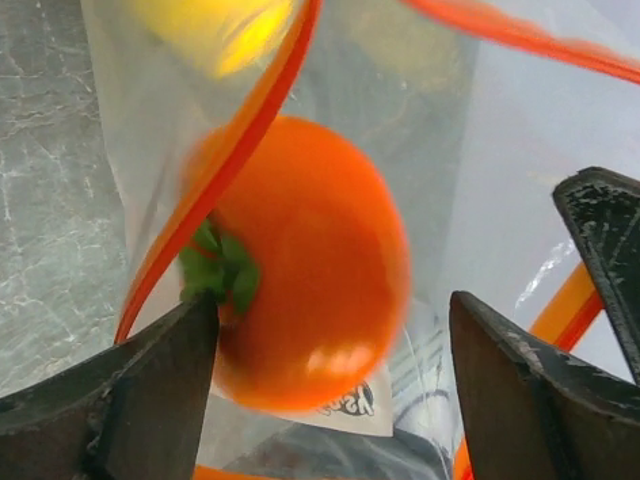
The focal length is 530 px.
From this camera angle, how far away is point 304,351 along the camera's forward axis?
13.9cm

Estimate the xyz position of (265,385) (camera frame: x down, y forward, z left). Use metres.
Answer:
(0.039, 0.141, 0.014)

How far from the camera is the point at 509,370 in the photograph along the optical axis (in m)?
0.096

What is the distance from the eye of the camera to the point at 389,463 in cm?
48.2

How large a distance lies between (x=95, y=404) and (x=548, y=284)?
0.678 meters

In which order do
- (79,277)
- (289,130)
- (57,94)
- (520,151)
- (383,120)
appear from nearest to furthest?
(289,130)
(57,94)
(79,277)
(383,120)
(520,151)

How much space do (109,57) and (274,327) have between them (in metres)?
0.203

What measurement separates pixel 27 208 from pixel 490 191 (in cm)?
54.8

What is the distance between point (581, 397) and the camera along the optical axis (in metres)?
0.075

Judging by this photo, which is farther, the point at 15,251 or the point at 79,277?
the point at 79,277

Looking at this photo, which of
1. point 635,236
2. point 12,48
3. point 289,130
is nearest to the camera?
point 635,236

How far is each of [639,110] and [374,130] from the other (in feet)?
1.086

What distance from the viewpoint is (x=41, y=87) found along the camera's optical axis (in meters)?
0.250

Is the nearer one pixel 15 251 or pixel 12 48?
pixel 12 48

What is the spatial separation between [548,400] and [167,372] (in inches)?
2.80

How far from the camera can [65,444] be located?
2.66 inches

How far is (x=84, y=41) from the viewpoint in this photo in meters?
0.261

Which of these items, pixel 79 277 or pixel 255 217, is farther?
pixel 79 277

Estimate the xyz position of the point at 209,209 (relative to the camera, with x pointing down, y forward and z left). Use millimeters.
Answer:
(-8, 134, 28)

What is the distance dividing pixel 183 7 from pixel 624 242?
24.3cm

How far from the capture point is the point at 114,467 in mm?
81

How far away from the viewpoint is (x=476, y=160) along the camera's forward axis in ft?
2.179

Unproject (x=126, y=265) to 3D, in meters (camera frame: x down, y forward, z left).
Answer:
(0.014, 0.311, 0.112)
